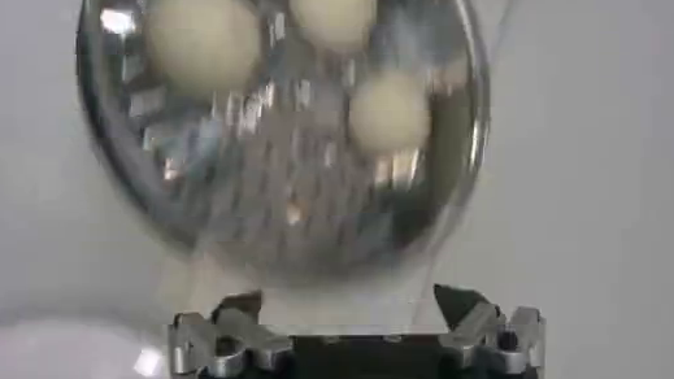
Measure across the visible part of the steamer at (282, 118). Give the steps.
Real span ~ 29.0 cm
Opposite edges: (87, 118), (488, 118)
Apparent span = 488 - 87 = 401 px
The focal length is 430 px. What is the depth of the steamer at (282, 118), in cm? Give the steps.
Depth = focal length * real span / apparent span = 430 * 29.0 / 401 = 31.1 cm
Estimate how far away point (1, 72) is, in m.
0.36
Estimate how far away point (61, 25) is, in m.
0.38
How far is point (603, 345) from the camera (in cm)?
39.7
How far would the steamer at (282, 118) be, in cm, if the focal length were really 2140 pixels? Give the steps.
Depth = focal length * real span / apparent span = 2140 * 29.0 / 401 = 154.8 cm
